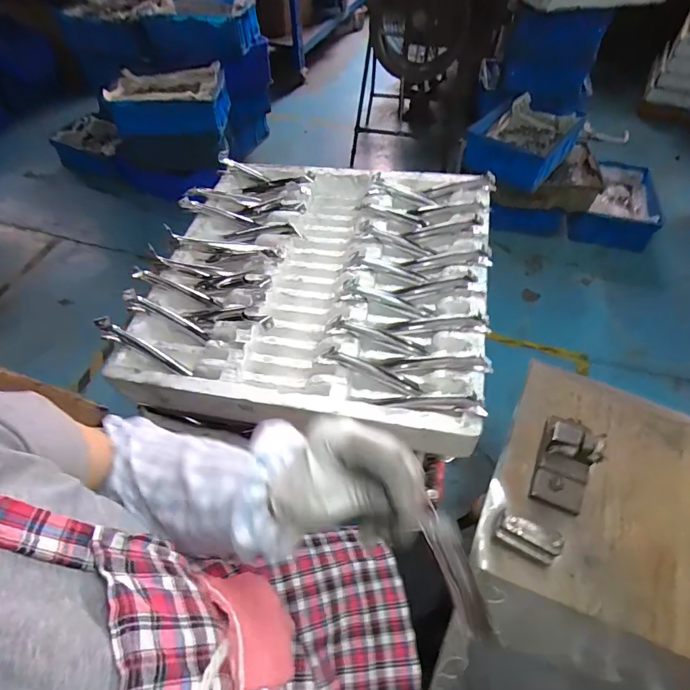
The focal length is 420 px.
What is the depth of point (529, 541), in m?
0.51
